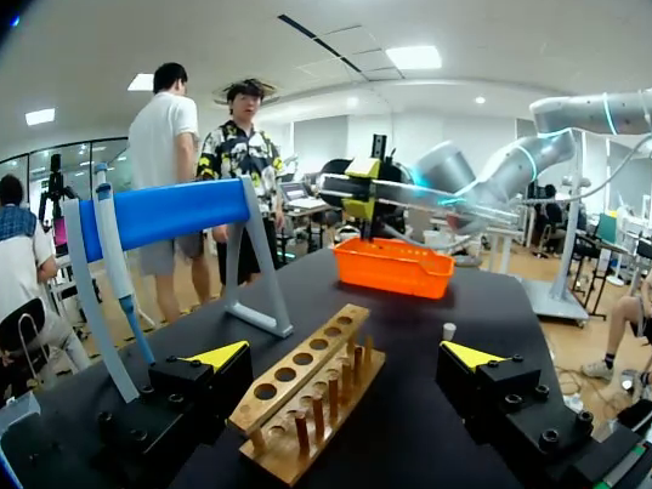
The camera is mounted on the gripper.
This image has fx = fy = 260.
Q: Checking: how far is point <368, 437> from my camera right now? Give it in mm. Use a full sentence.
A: From the viewpoint of this photo, point <368, 437> is 226 mm away.
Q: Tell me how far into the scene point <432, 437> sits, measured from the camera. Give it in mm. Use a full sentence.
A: Measured from the camera, point <432, 437> is 212 mm away.
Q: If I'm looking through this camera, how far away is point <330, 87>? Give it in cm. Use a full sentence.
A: Point <330, 87> is at a depth of 376.7 cm.
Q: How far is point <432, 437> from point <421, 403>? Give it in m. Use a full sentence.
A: The direct distance between point <432, 437> and point <421, 403> works out to 0.058 m.
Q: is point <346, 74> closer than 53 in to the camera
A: nope
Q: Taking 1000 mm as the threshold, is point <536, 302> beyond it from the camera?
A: yep
